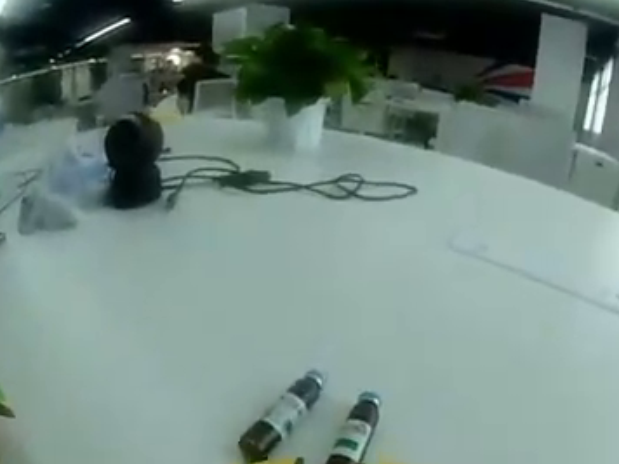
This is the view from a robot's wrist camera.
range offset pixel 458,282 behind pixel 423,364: 10.7 cm
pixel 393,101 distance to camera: 353.3 cm
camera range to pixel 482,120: 163.8 cm
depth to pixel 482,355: 25.1 cm
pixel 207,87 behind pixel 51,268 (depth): 287.0 cm
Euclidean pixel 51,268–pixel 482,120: 182.8 cm
